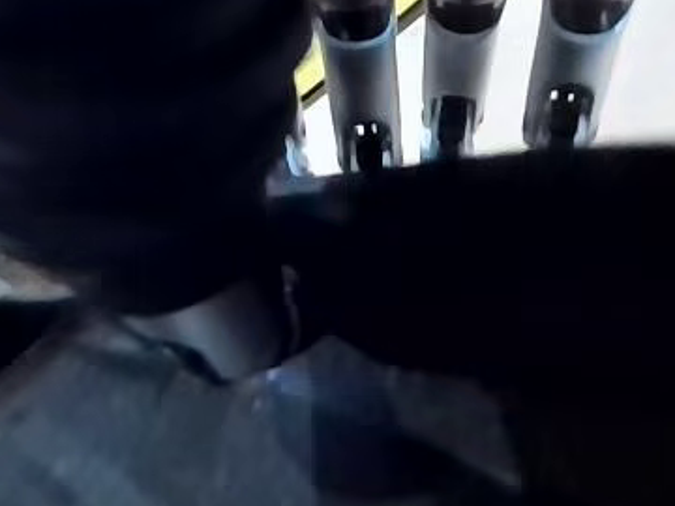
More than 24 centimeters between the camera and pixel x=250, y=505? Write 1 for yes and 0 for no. 0
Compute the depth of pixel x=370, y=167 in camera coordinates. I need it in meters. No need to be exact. 0.13 meters.
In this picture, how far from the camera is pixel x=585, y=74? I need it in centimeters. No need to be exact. 12 centimeters.
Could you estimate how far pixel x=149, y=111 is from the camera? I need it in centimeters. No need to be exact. 7 centimeters.
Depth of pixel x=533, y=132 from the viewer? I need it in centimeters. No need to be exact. 14 centimeters.
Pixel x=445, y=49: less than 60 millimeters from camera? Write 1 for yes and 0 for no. 0
